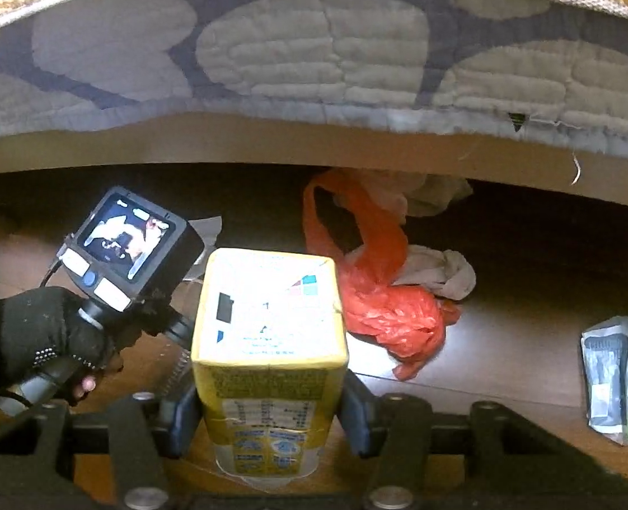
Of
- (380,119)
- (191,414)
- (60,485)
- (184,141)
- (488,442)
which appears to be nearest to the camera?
(60,485)

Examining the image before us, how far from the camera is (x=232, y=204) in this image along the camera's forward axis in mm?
500

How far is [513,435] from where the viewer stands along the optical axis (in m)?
0.078

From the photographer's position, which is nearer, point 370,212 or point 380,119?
point 380,119

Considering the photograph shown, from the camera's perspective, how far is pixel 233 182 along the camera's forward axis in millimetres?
510

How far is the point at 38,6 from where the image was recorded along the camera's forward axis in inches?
5.40

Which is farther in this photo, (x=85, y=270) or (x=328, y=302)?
(x=85, y=270)

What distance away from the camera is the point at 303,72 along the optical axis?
0.568 ft

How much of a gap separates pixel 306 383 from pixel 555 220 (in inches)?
16.16

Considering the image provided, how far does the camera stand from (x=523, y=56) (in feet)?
0.439

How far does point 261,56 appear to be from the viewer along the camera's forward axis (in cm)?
16.9

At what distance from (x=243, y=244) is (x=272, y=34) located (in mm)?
343

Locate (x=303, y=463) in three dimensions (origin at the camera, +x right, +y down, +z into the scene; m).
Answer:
(-0.002, 0.072, 0.132)

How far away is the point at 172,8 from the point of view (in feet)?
0.475

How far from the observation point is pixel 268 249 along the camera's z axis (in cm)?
47.3

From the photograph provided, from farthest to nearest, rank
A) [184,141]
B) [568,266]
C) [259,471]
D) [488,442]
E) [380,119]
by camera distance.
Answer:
[568,266]
[184,141]
[380,119]
[259,471]
[488,442]

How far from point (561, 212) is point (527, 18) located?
1.153ft

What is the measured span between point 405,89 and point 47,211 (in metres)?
0.643

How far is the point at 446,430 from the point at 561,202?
0.417 m

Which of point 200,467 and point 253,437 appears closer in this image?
point 253,437

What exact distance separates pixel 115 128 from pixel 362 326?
272 millimetres

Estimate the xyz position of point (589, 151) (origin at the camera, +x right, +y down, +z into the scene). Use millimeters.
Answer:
(134, -51, 165)

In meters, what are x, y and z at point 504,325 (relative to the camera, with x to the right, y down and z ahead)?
(0.195, 0.068, 0.390)
